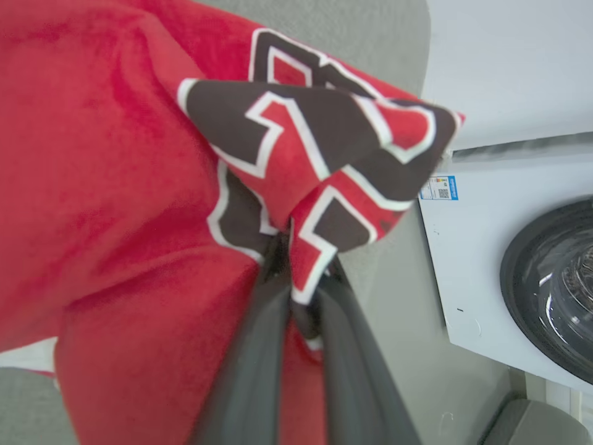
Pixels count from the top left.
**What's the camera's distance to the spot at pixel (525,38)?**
50.3 centimetres

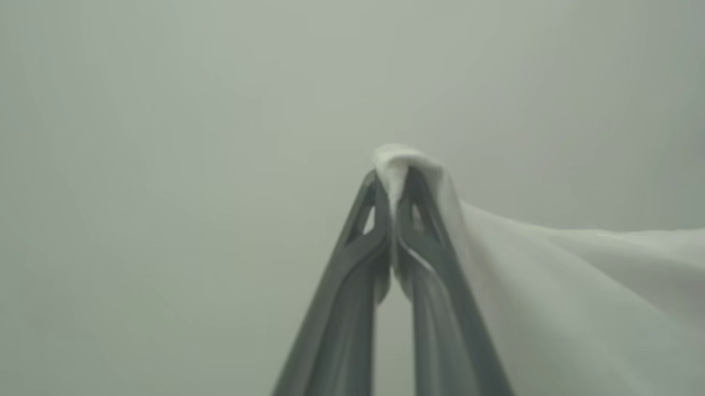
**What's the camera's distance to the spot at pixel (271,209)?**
59.4 centimetres

